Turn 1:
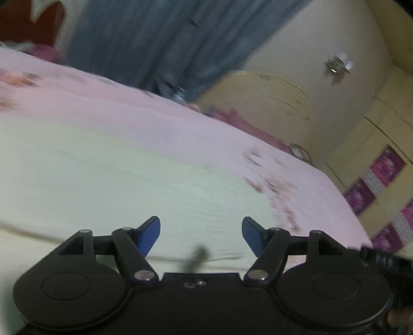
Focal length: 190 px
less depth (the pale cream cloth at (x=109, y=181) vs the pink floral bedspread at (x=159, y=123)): The pale cream cloth.
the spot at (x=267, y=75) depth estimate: 1482 mm.
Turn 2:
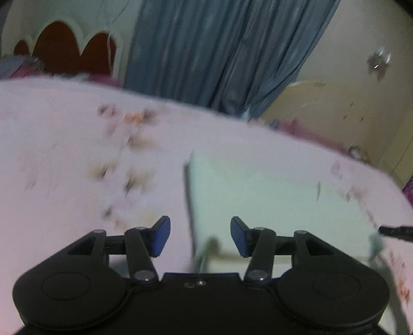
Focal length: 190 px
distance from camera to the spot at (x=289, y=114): 1575 mm.
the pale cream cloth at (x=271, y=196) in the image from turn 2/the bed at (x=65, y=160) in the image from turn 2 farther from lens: The pale cream cloth.
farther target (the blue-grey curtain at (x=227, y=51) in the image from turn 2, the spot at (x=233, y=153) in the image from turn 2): The blue-grey curtain at (x=227, y=51) in the image from turn 2.
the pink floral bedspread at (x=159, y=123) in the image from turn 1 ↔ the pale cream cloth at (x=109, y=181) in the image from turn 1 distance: 186 mm.
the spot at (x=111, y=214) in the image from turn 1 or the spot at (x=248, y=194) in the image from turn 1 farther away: The spot at (x=248, y=194) in the image from turn 1.
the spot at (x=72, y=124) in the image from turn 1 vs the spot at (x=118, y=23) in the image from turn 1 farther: The spot at (x=118, y=23) in the image from turn 1.
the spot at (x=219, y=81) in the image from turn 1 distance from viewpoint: 1462 mm.
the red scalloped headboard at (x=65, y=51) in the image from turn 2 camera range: 1101 mm.
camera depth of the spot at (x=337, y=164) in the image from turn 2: 526 mm.
